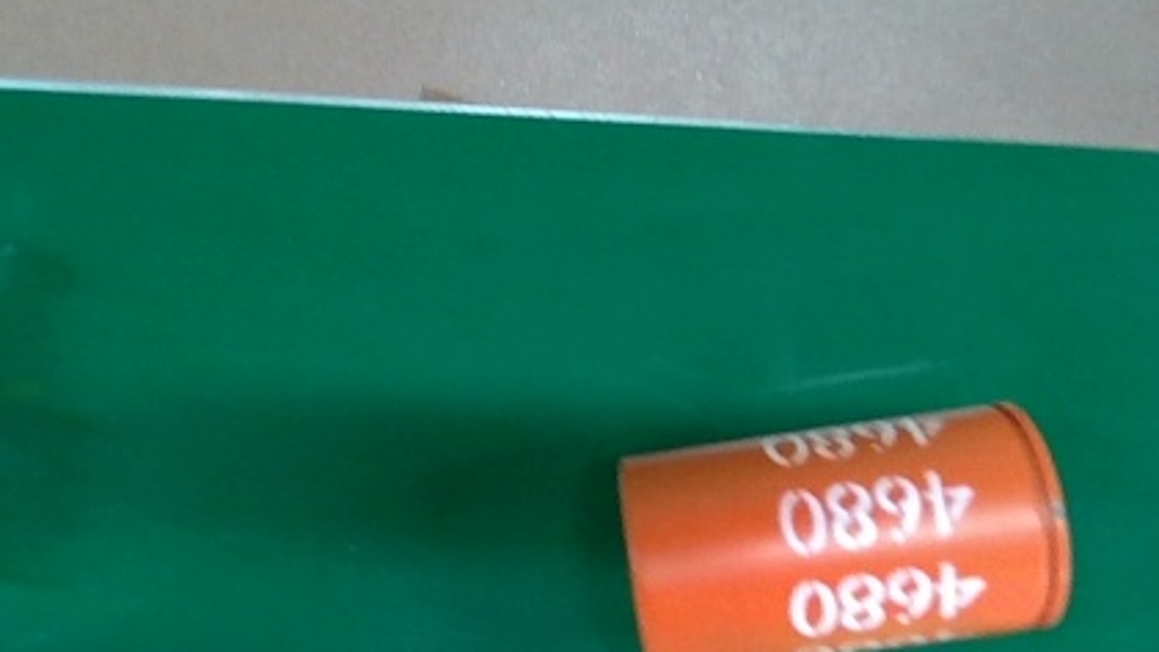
Measured end to end, the orange cylinder at [879, 535] is approximately 8.0 centimeters.
The distance of the orange cylinder at [879, 535] from the green tray at [315, 370] is about 12.3 centimeters.
Edge to edge, the orange cylinder at [879, 535] spans 4.3 centimeters.
Checking the green tray at [315, 370] against the orange cylinder at [879, 535], the one with less depth is the orange cylinder.
